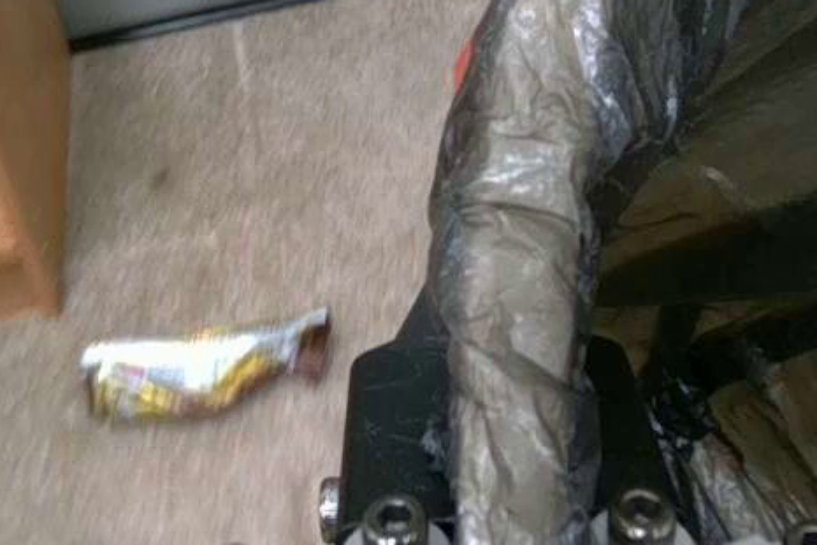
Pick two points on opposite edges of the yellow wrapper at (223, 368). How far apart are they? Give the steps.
Real size ≈ 20.5 cm
Endpoints: (87, 389), (326, 353)
Size in pixels = √((326 - 87)² + (389 - 353)²) = 242 px
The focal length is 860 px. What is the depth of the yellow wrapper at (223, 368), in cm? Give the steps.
Depth = focal length · real size / size in pixels = 860 · 20.5 / 242 = 72.9 cm
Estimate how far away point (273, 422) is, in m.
0.718
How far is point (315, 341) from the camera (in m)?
0.742
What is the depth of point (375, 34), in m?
1.010
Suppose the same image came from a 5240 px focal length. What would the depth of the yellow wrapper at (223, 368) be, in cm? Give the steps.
Depth = focal length · real size / size in pixels = 5240 · 20.5 / 242 = 443.9 cm
